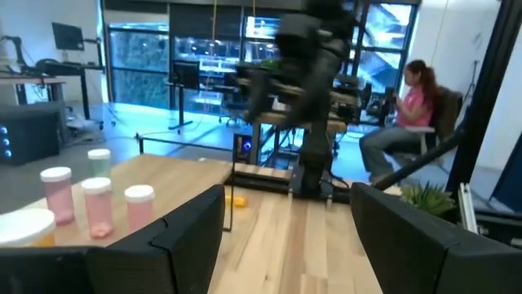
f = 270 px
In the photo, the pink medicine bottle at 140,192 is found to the left of the gripper.
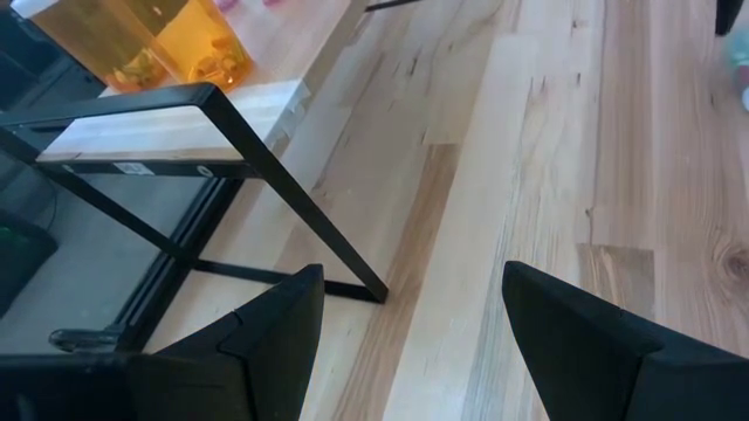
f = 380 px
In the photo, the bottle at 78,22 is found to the left of the gripper.
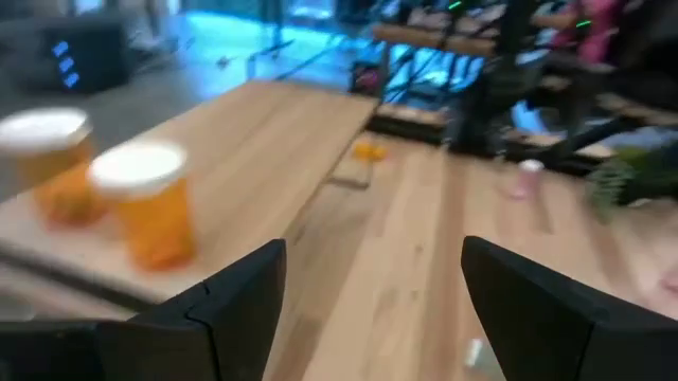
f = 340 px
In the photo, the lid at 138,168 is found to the left of the gripper.
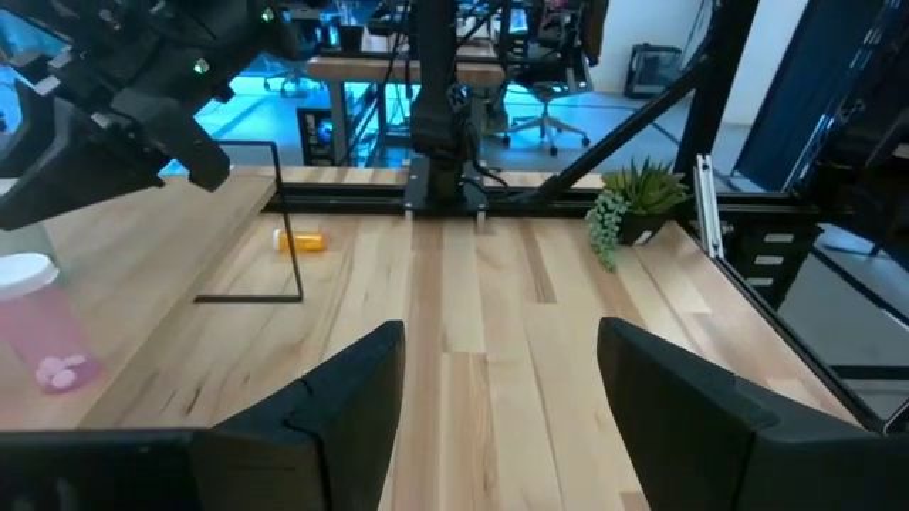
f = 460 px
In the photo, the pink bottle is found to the left of the gripper.
